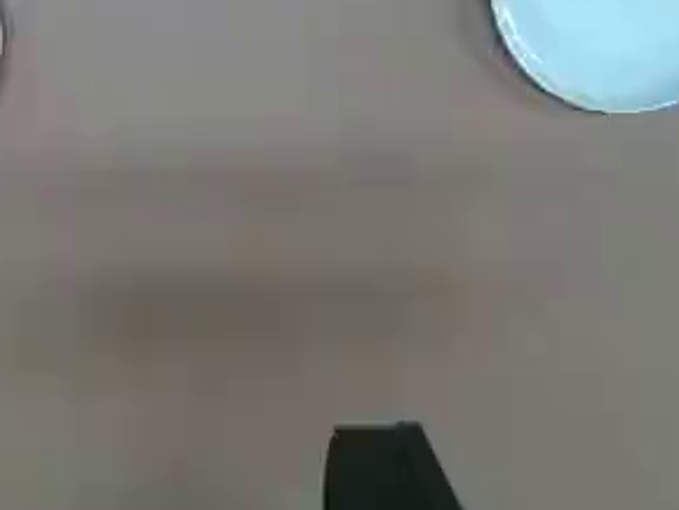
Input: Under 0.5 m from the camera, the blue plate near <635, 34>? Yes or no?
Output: no
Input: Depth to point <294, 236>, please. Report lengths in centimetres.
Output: 62.3 cm
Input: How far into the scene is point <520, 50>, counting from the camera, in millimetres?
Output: 600 mm
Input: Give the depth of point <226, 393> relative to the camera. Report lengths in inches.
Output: 25.4 in
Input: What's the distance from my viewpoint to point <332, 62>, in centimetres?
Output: 59.4 cm
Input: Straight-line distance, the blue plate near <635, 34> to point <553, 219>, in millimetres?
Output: 133 mm
